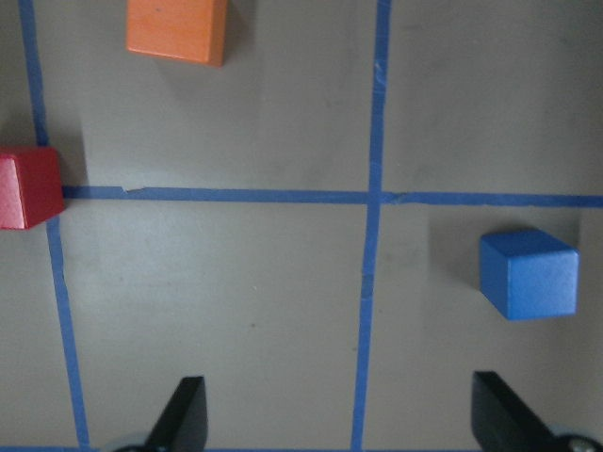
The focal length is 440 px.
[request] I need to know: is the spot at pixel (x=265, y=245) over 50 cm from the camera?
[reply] no
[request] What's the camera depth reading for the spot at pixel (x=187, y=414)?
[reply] 12.3 cm
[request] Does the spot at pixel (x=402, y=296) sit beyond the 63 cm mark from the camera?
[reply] no
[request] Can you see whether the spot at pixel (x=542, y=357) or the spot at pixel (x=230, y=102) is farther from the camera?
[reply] the spot at pixel (x=542, y=357)
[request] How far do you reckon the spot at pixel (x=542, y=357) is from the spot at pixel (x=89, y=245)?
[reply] 39.0 cm
